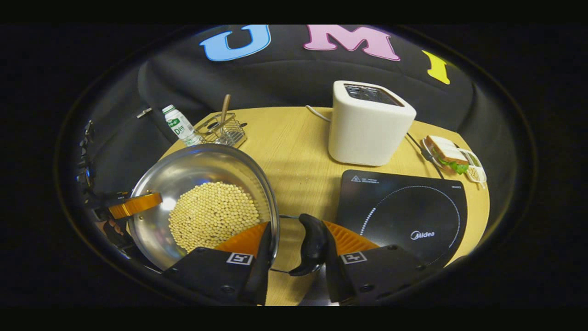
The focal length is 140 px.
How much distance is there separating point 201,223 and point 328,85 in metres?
0.58

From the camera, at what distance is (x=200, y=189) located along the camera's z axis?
20.1 cm

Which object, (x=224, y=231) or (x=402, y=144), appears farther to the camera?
(x=402, y=144)

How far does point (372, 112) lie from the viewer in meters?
0.13

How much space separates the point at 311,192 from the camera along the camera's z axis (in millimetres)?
234

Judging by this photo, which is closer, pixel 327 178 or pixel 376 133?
pixel 376 133

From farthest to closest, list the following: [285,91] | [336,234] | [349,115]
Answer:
[285,91] > [349,115] > [336,234]

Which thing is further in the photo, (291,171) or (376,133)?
(291,171)

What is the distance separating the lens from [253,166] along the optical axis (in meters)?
0.15

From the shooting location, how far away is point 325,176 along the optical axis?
246 millimetres

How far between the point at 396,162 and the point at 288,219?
0.858 ft

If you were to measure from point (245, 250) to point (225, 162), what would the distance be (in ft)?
0.50

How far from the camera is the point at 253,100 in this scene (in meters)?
0.53

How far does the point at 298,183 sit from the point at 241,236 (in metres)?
0.16

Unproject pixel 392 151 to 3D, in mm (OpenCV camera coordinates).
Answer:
(171, -50, 193)

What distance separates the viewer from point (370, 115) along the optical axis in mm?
138

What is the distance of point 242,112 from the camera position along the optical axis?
506 mm

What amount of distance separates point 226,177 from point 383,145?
10.08 inches

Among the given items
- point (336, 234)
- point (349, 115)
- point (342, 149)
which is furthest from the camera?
point (342, 149)

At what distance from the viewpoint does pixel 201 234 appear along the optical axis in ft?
0.51

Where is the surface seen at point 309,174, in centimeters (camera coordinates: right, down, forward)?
(2.8, -0.4, 25.5)

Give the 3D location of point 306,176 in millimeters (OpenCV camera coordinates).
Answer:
(22, 0, 253)

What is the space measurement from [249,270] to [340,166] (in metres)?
0.24
